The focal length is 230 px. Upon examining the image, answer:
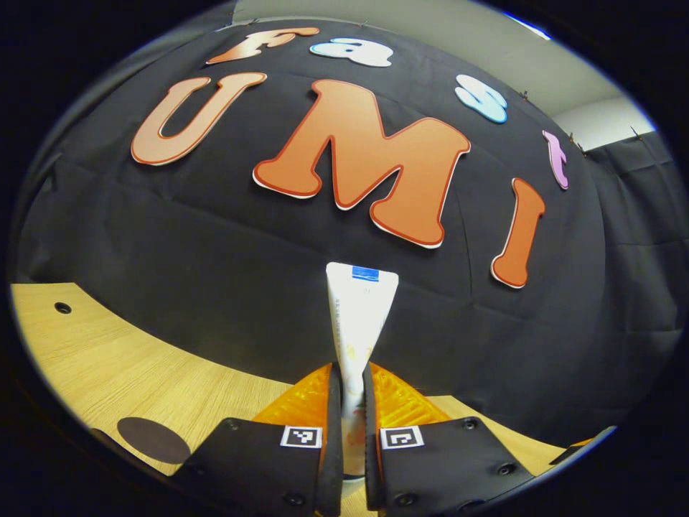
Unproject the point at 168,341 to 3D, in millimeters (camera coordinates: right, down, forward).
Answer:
(-387, 201, 359)

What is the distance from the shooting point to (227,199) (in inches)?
14.27

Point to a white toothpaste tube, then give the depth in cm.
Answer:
(359, 316), 12.4 cm

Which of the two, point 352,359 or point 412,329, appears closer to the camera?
point 352,359

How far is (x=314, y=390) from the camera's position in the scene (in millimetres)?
92

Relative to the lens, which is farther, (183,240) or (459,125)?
(459,125)

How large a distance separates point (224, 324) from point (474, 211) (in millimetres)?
592

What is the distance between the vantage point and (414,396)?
0.084 metres

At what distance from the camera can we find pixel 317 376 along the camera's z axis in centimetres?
10.9

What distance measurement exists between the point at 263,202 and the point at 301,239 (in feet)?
0.337

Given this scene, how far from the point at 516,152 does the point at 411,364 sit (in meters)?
0.727

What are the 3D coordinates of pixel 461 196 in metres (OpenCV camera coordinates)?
(0.256, -0.158, 0.444)

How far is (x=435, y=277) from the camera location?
449mm

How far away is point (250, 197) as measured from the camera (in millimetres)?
370

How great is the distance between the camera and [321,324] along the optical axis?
1.356ft

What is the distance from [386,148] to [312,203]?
19.6 cm

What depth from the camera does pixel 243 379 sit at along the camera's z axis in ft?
1.308

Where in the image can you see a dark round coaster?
(153, 439)
